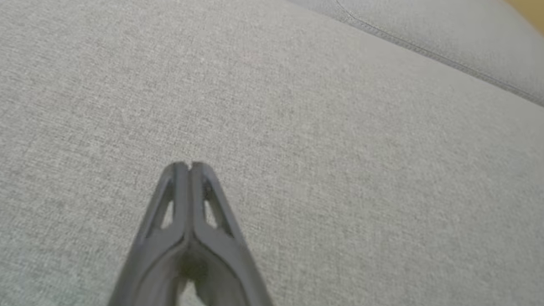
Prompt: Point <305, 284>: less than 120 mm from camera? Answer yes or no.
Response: No

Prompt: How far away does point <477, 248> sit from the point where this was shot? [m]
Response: 0.226 m

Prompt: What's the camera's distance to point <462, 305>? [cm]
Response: 19.7 cm

